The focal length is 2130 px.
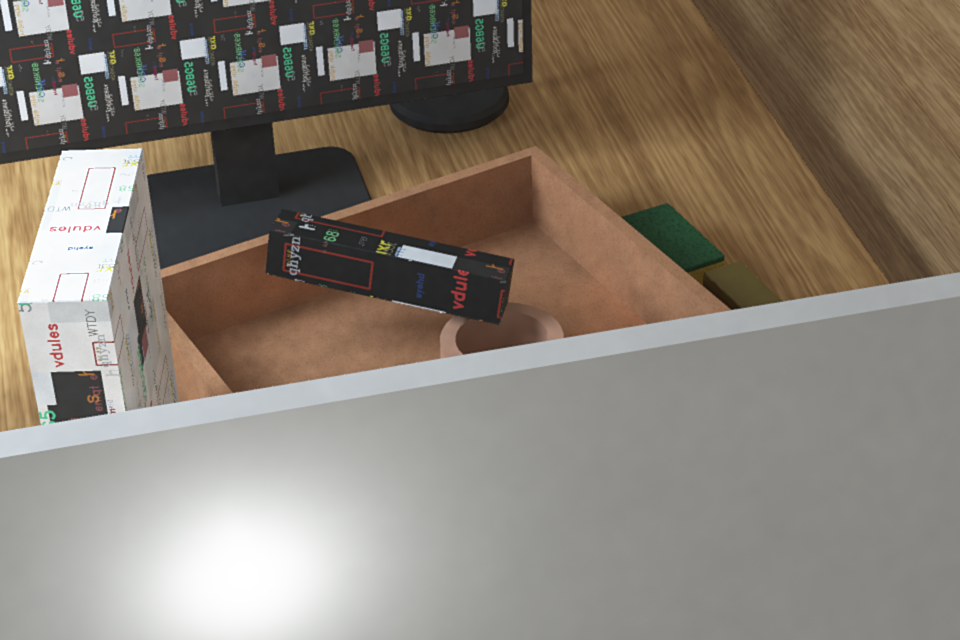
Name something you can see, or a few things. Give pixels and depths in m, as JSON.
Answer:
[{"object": "monitor", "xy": [238, 91], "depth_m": 1.914}]

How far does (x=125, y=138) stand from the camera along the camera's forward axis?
1913mm

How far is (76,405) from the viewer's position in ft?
4.638

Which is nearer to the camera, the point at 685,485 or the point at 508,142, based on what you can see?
the point at 685,485

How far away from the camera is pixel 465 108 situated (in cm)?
210.8

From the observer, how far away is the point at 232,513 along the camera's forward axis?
1.061 meters

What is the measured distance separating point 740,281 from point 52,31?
2.056 ft

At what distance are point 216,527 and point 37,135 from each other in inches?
35.62

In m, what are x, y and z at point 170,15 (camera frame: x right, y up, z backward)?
(-0.269, 0.265, -1.855)

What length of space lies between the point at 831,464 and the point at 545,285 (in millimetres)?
762

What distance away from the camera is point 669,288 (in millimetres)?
1775

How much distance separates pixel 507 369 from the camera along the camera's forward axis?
1053 mm

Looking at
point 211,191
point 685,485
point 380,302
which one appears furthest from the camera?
point 211,191

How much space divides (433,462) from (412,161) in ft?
3.336

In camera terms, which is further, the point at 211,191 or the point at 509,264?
the point at 211,191

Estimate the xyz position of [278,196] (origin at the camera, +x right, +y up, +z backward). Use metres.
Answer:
(-0.189, 0.116, -1.999)

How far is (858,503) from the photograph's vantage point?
3.805ft

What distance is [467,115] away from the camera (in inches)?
82.55
